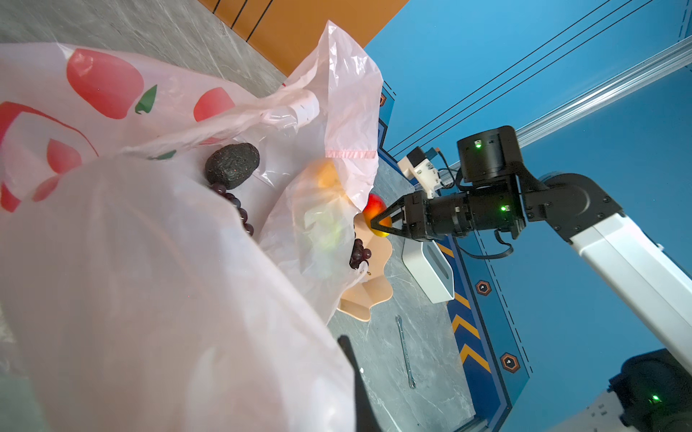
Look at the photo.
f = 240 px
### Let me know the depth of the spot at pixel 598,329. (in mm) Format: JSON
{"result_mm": 592}

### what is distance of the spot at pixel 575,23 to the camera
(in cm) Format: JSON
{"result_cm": 57.4}

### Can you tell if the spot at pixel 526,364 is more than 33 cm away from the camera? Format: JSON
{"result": true}

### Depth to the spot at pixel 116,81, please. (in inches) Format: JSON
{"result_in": 8.1}

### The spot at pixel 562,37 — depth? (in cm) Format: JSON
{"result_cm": 59.6}

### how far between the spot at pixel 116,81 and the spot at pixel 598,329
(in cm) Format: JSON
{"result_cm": 99.0}

